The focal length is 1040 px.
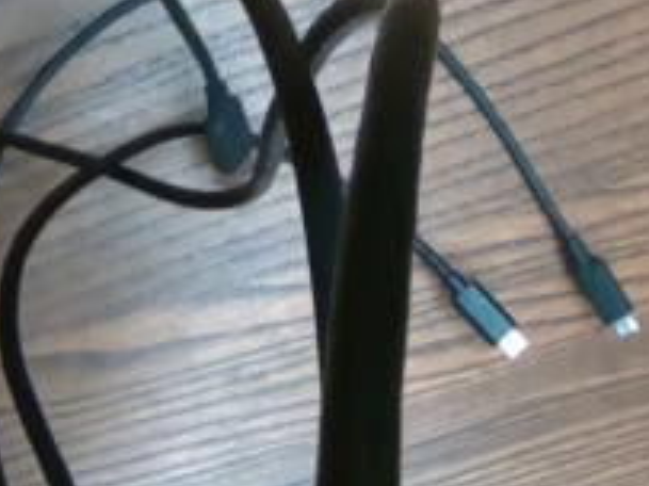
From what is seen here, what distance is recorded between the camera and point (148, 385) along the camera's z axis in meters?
0.354

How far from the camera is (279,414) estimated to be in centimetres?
36.6

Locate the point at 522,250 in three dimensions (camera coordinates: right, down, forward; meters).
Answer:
(0.073, 0.003, 0.381)

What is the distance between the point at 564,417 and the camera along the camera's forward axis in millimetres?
392

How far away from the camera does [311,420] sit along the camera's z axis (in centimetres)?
36.9

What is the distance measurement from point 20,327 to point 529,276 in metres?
0.179

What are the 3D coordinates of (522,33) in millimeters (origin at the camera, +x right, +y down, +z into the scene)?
(72, -76, 371)

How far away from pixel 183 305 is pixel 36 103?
0.082 meters

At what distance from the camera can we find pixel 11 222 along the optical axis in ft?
1.109

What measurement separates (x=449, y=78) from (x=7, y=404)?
7.30 inches

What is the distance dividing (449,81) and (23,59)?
144mm

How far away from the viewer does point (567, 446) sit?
394 mm

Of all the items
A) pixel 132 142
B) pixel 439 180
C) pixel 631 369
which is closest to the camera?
pixel 132 142

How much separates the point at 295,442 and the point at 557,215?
0.125 meters

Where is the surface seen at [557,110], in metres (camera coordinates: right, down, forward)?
(0.086, -0.049, 0.377)

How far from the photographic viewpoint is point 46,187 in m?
0.339

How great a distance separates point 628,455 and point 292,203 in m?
0.166

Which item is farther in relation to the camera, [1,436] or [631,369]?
[631,369]

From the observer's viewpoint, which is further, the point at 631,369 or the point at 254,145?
the point at 631,369

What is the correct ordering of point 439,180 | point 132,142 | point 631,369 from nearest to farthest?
point 132,142 < point 439,180 < point 631,369

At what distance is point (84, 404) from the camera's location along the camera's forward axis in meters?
0.350

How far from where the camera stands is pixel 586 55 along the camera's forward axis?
377 millimetres

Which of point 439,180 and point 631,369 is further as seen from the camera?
point 631,369
